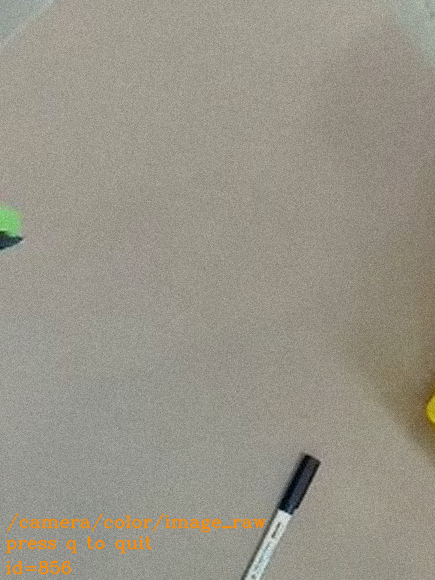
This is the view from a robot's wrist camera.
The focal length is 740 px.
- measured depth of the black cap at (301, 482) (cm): 57.0
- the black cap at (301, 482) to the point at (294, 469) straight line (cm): 1.3
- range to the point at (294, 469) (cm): 57.7
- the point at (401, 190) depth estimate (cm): 62.8
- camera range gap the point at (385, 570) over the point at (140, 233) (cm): 9.7
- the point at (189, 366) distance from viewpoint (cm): 53.7
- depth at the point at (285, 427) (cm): 57.3
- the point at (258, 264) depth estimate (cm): 56.3
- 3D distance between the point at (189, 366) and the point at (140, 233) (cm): 10.2
